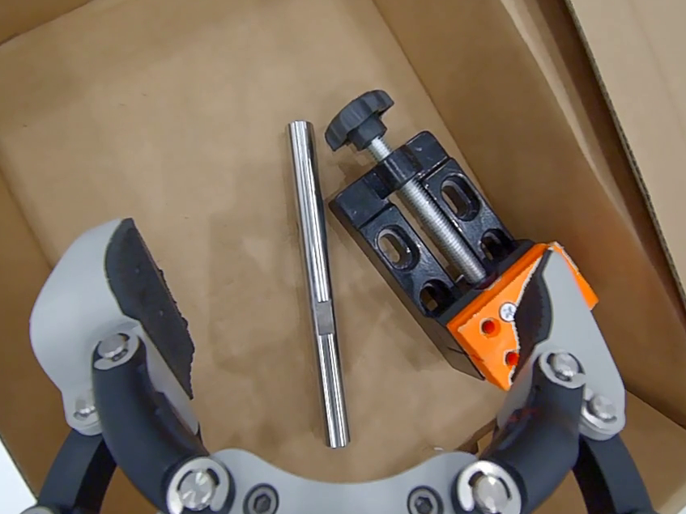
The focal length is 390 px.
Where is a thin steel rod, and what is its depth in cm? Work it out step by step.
Position in the image: (317, 274)
Edge pixels: (299, 121), (340, 448)
Apparent span = √((340 − 299)² + (448 − 121)²) = 330 px
Physical span ≈ 15.2 cm
Depth = focal length × physical span ÷ apparent span = 390 × 15.2 ÷ 330 = 18.0 cm
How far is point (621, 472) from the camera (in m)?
0.072
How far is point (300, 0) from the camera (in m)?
0.201
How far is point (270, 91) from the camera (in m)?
0.194
